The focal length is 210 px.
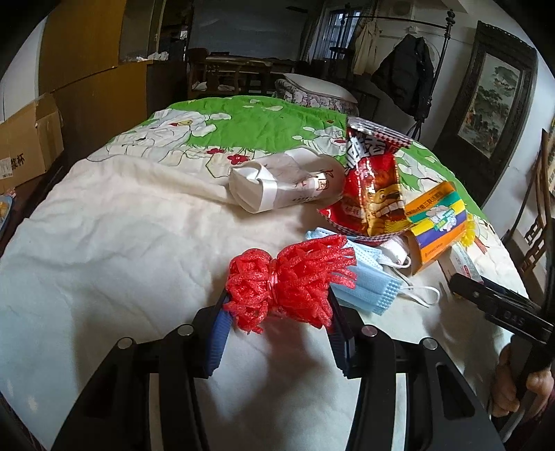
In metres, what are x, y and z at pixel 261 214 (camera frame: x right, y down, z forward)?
(-0.016, -0.019, 0.190)

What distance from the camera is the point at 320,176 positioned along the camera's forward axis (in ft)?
0.558

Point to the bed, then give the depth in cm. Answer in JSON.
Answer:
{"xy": [121, 243], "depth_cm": 13.8}

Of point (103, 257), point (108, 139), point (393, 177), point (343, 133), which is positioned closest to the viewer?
point (103, 257)

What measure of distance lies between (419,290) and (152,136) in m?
0.408

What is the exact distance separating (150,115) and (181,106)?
403 millimetres

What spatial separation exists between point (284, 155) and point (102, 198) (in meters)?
0.200

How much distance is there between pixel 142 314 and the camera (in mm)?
107

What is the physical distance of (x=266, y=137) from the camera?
32.3 centimetres

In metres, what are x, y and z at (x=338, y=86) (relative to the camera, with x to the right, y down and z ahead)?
(0.596, -1.519, 1.713)

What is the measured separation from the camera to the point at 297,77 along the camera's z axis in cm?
159.5

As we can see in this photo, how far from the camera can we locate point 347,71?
1865 mm

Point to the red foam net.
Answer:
(288, 283)

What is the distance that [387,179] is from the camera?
0.154 m

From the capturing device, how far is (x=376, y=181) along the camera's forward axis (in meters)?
0.155

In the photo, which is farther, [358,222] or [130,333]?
[358,222]

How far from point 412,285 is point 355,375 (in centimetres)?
13.6

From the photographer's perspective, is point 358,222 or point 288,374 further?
point 358,222

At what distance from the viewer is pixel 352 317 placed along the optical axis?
84mm
